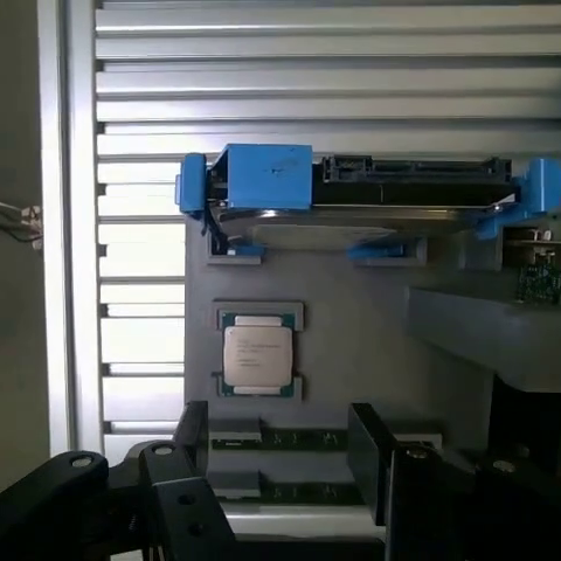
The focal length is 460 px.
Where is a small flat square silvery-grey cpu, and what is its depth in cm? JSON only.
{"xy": [257, 359], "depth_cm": 28.4}
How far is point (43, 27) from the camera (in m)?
0.293
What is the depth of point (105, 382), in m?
0.309
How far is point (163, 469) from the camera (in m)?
0.099
